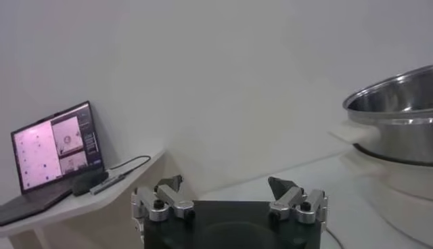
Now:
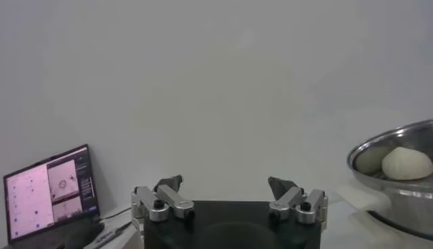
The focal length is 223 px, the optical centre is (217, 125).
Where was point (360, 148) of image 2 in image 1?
[358, 94]
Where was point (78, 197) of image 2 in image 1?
[83, 152]
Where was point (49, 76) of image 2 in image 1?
[46, 31]
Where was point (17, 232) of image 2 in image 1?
[29, 183]
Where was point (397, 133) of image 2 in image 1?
[397, 80]
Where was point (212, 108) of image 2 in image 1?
[212, 63]
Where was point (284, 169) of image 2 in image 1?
[283, 124]
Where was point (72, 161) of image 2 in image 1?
[75, 117]
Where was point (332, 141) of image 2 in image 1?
[332, 96]
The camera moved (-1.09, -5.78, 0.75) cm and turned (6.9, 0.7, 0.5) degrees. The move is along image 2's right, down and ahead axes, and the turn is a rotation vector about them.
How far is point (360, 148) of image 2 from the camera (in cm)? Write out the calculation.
In image 1: (358, 94)
Lens distortion: small
With the camera's turn undone = (358, 94) rotated by (-6.9, -0.7, -0.5) degrees = (353, 120)
Shift in y = 120 - 148 = -28 px
Pixels from centre = 120 - 125 = -5 px
Depth = (focal length × move down - pixels from centre × move ahead) / shift = (223 × (-5.78) - (-5) × 0.75) / (-28) = (-1288.94 - (-3.75)) / (-28) = -1285.19 / (-28) = 45.9 cm
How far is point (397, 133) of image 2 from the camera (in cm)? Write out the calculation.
In image 1: (397, 80)
Lens distortion: small
With the camera's turn undone = (397, 80) rotated by (-6.9, -0.7, -0.5) degrees = (389, 106)
Shift in y = 106 - 133 = -27 px
Pixels from centre = 106 - 125 = -19 px
Depth = (focal length × move down - pixels from centre × move ahead) / shift = (223 × (-5.78) - (-19) × 0.75) / (-27) = (-1288.94 - (-14.25)) / (-27) = -1274.69 / (-27) = 47.2 cm
